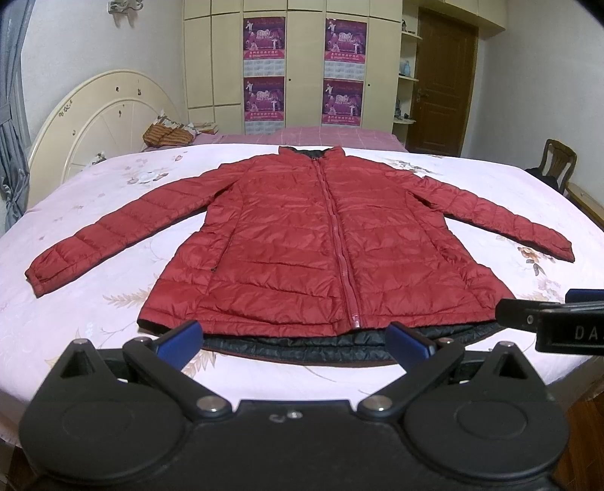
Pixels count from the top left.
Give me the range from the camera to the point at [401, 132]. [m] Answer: About 3.022 m
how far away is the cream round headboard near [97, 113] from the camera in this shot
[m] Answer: About 1.112 m
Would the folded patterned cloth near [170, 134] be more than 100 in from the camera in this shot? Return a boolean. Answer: False
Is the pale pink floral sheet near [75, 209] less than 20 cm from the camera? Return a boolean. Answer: False
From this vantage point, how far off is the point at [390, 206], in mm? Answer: About 507 mm
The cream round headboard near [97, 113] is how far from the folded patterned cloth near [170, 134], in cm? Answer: About 68.5 cm
